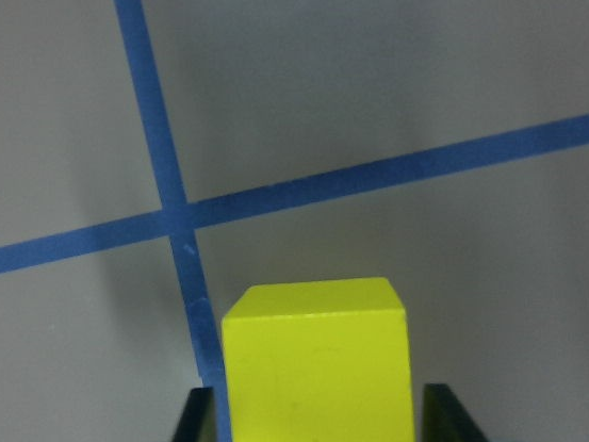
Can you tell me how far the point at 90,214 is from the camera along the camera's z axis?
18.4 centimetres

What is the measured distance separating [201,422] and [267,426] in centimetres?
1.8

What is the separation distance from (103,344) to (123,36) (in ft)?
0.38

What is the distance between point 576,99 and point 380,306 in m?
0.10

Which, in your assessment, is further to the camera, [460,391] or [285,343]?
[460,391]

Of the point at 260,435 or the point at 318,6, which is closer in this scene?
the point at 260,435

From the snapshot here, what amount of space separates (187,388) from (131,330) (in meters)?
0.03

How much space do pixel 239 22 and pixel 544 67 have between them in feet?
0.35

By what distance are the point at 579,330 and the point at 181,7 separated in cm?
18.1

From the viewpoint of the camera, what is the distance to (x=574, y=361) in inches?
6.88

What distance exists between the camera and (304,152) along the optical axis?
0.582 feet

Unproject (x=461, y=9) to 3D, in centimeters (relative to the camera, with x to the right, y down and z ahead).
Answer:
(5.7, -7.2, 17.1)

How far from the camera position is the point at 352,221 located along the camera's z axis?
177 millimetres

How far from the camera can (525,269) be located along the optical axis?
17.4 cm

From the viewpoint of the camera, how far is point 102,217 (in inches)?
7.22

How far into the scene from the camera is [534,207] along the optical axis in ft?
0.57

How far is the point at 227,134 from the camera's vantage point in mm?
179

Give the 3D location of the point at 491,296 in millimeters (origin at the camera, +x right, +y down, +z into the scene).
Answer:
(69, 27, 176)

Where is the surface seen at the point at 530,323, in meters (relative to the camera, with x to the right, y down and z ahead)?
(0.083, 0.036, 0.175)

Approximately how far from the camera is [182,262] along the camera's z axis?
0.18 meters
